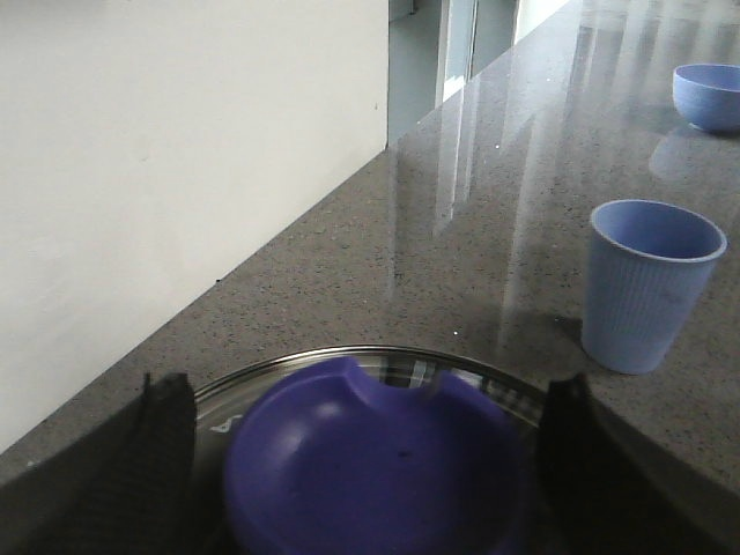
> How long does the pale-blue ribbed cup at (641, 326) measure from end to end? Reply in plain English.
The longest visible dimension of the pale-blue ribbed cup at (641, 326) is 12.2 cm.
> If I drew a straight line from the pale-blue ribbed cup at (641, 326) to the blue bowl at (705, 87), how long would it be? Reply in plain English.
The real-world distance between the pale-blue ribbed cup at (641, 326) and the blue bowl at (705, 87) is approximately 54.3 cm.
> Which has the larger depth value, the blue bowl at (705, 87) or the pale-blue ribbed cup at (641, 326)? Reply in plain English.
Between the blue bowl at (705, 87) and the pale-blue ribbed cup at (641, 326), the object deeper in the scene is the blue bowl.
